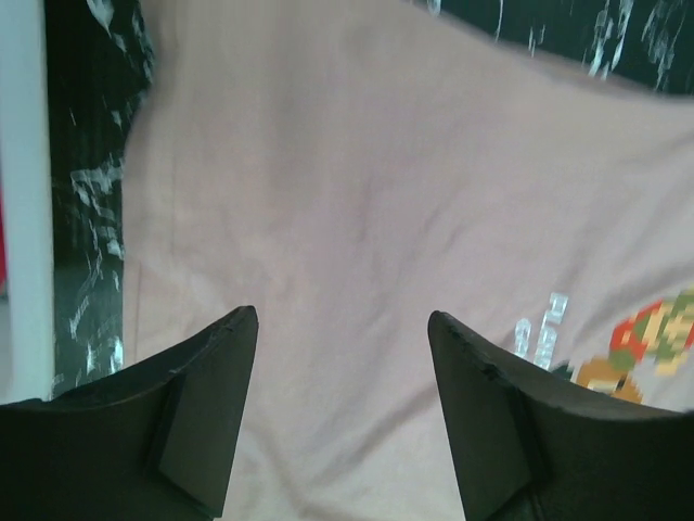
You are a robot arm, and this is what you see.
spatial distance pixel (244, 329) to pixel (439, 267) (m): 0.194
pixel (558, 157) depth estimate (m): 0.291
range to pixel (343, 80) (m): 0.247
